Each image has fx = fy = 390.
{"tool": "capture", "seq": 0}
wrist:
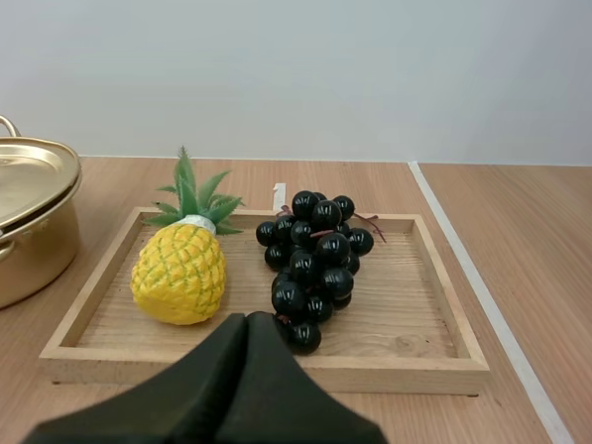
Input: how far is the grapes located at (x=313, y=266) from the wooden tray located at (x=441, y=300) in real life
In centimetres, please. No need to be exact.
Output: 10 centimetres
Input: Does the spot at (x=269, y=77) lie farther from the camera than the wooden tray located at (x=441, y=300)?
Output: yes
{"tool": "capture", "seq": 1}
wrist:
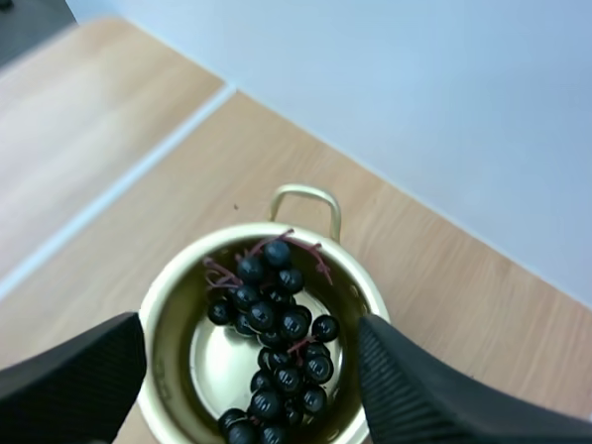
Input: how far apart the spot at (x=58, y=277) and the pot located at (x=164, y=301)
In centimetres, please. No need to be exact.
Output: 14 centimetres
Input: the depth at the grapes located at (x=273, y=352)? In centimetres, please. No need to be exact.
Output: 27 centimetres
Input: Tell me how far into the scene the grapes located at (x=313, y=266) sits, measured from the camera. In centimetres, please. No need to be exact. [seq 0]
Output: 24 centimetres
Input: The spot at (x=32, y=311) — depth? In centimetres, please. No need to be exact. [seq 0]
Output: 28 centimetres
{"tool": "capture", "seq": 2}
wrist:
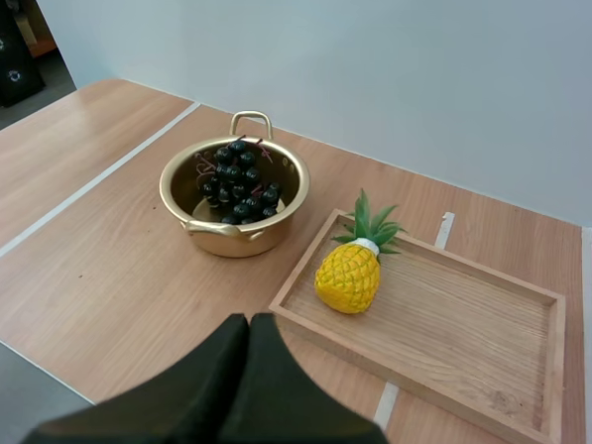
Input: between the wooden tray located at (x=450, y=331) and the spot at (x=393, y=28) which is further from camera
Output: the spot at (x=393, y=28)
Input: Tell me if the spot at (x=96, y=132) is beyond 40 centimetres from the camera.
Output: yes
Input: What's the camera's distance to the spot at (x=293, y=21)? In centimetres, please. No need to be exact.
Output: 50 centimetres
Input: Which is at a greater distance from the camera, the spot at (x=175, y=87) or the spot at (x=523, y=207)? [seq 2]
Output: the spot at (x=175, y=87)
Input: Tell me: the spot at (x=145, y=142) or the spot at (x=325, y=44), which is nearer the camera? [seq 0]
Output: the spot at (x=325, y=44)
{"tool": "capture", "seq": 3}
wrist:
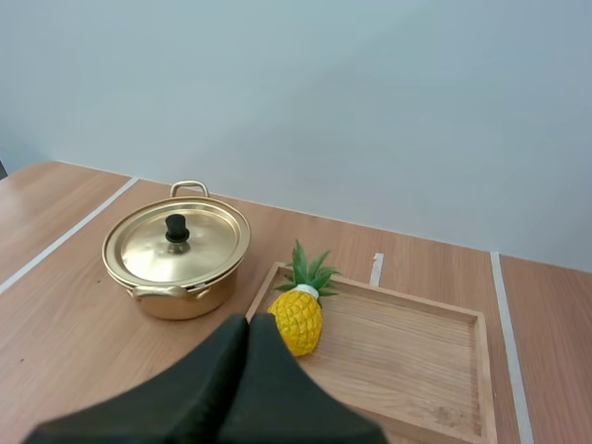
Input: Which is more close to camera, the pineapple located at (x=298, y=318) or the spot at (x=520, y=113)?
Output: the pineapple located at (x=298, y=318)
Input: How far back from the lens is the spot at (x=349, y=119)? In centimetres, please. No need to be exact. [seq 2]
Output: 55 centimetres
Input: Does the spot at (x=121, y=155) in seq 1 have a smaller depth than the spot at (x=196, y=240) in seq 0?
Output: no
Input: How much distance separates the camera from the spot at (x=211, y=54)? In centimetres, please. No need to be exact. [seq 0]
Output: 41 centimetres
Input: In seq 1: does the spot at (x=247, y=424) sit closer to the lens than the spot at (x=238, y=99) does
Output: yes
